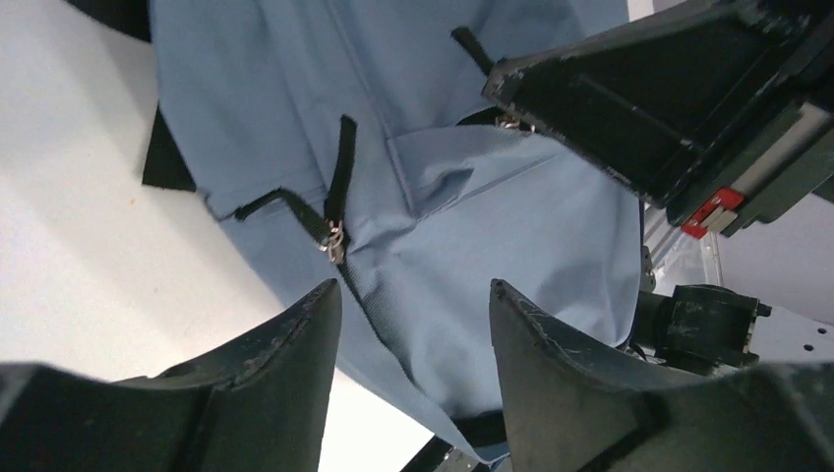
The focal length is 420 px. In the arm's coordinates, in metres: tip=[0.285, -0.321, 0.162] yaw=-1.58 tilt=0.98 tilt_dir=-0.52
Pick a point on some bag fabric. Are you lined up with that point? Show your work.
Bag fabric: at (479, 206)
Where the gripper would land, going straight down: (340, 269)
Gap right in the picture ≈ 0.087 m
Gap up in the picture ≈ 0.030 m
Picture right, in the arm's axes = (cos(yaw), sin(yaw)) = (cos(-1.58), sin(-1.58)) = (-0.009, -1.000)
Picture up, in the arm's axes = (-sin(yaw), cos(yaw)) = (1.000, -0.009)
Move = gap right × picture right + gap up × picture up = 0.087 × (-0.009, -1.000) + 0.030 × (1.000, -0.009) = (0.029, -0.087) m
New position = tip + move = (0.285, -0.321) + (0.029, -0.087) = (0.314, -0.408) m
Length of the move = √(0.029² + (-0.087)²) = 0.092 m
Lined up (within 0.02 m)? 0.092 ≥ 0.02, so no
